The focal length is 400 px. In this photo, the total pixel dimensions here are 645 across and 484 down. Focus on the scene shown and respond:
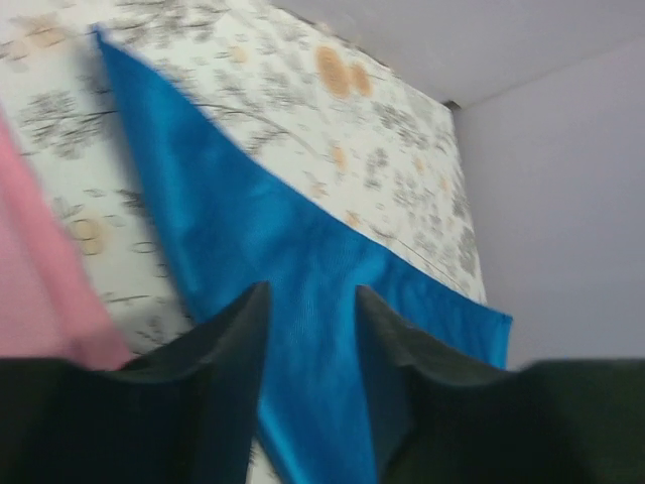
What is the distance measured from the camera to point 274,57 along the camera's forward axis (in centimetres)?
24.1

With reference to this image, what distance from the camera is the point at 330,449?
21.2 centimetres

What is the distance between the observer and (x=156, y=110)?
149mm

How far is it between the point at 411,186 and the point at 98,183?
27.5 centimetres

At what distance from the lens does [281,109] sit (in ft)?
0.781

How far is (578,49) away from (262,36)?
38.3cm

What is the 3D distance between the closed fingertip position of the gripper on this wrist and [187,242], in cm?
5.7

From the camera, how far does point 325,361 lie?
224mm

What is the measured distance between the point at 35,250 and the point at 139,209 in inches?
1.77

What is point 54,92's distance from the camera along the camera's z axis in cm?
14.1

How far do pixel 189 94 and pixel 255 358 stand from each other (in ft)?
0.439

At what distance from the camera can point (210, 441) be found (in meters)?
0.067

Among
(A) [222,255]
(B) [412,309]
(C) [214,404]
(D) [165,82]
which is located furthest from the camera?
(B) [412,309]

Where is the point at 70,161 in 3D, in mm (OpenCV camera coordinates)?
(-88, -30, 141)

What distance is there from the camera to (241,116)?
21.1 centimetres

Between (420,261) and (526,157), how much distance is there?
0.815 ft

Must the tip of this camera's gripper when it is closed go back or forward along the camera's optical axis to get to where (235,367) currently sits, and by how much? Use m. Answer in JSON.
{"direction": "back", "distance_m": 0.062}

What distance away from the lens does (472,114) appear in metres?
0.526

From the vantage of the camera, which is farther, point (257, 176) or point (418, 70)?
point (418, 70)

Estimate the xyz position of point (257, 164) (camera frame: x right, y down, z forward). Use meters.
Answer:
(-0.029, -0.041, 0.199)

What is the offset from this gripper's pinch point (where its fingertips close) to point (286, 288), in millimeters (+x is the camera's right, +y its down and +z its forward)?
(-13, 5, 60)

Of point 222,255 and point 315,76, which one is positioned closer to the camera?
point 222,255

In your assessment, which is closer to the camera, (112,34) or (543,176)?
(112,34)

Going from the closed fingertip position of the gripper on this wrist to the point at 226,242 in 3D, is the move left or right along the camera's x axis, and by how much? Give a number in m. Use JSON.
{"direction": "left", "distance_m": 0.039}

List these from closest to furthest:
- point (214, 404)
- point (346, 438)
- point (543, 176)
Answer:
point (214, 404) → point (346, 438) → point (543, 176)

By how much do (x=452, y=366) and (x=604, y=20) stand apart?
0.464 metres

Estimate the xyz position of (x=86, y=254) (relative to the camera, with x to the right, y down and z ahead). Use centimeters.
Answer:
(-8.1, 0.3, 14.0)
